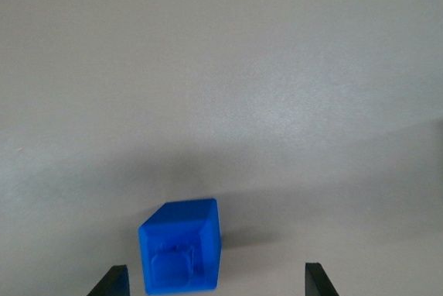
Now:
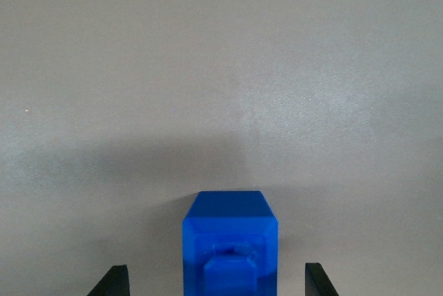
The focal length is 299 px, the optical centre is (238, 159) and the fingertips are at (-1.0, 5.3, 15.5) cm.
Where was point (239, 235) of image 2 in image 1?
[181, 236]
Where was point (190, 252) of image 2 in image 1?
[145, 251]
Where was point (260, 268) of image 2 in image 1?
[197, 260]
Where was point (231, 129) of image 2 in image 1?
[185, 149]
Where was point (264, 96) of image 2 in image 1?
[210, 120]
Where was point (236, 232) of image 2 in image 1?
[180, 233]
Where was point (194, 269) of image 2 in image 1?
[148, 264]
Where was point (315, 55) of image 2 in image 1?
[250, 82]
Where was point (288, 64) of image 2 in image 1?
[228, 92]
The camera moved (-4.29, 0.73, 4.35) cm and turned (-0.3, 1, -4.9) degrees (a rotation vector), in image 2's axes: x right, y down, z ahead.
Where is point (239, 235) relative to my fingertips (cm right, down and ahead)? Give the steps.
Match in image 1: (181, 236)
Lens distortion: small
With the camera's turn undone = (181, 236) rotated by (0.3, -1, 4.9) degrees = (169, 229)
Shift in x = 169 - 239 = -70 px
Pixels from centre = 169 - 238 = -69 px
Depth = (focal length · move right - pixels from centre · move ahead) / shift = (299 · (-4.29) - (-69) · 4.35) / (-70) = (-1282.71 - (-300.15)) / (-70) = -982.56 / (-70) = 14.0 cm
Right of the camera = (x - centre x) · depth / focal length = (239 - 238) · 14.0 / 299 = 0.0 cm
Down from the camera = (y - centre y) · depth / focal length = (235 - 159) · 14.0 / 299 = 3.6 cm
Offset = (right, down, depth) - fingertips = (0.0, 3.6, 14.0) - (-1.0, 5.3, 15.5) = (1.0, -1.7, -1.5) cm
Between the fingers? no
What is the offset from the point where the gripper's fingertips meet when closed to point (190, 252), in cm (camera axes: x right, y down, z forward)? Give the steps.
Match in image 1: (145, 251)
Lens distortion: small
With the camera's turn undone = (145, 251) rotated by (0.3, -1, 4.9) degrees = (132, 241)
Shift in x = 132 - 190 = -58 px
Pixels from centre = 132 - 238 = -106 px
Depth = (focal length · move right - pixels from centre · move ahead) / shift = (299 · (-4.29) - (-106) · 4.35) / (-58) = (-1282.71 - (-461.1)) / (-58) = -821.61 / (-58) = 14.2 cm
Right of the camera = (x - centre x) · depth / focal length = (190 - 238) · 14.2 / 299 = -2.3 cm
Down from the camera = (y - centre y) · depth / focal length = (252 - 159) · 14.2 / 299 = 4.4 cm
Offset = (right, down, depth) - fingertips = (-2.3, 4.4, 14.2) - (-1.0, 5.3, 15.5) = (-1.3, -0.9, -1.3) cm
Between the fingers? maybe
